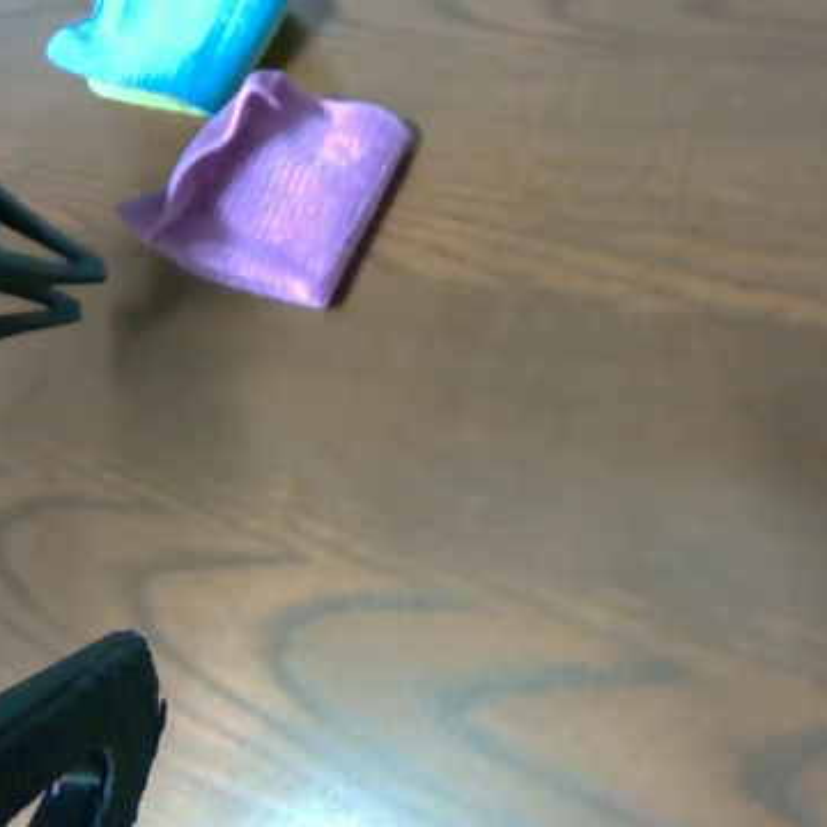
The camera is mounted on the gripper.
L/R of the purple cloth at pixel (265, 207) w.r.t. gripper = left
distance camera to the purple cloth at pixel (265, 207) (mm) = 461
